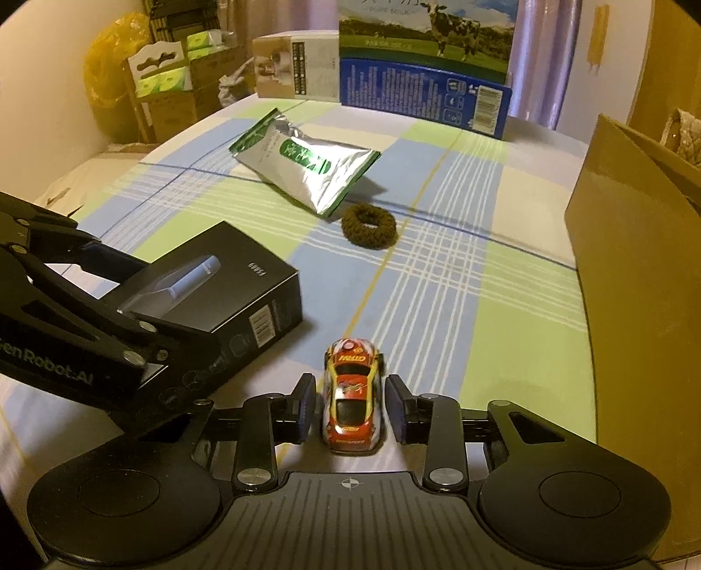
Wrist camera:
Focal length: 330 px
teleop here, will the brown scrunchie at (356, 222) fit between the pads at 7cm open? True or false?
true

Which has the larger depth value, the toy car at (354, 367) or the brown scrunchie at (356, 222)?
I'd go with the brown scrunchie.

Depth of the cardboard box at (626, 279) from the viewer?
Somewhere near 15.3cm.

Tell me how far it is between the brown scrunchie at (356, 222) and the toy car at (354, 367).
About 14.5cm apart.

